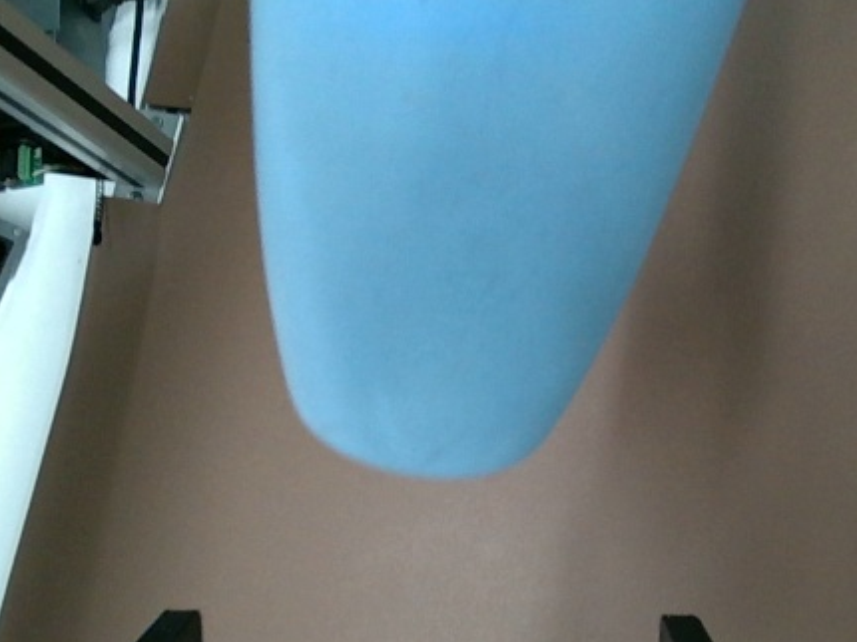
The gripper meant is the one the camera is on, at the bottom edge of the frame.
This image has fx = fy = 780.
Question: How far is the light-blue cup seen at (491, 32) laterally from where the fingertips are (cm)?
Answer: My estimate is 1.2 centimeters to the right.

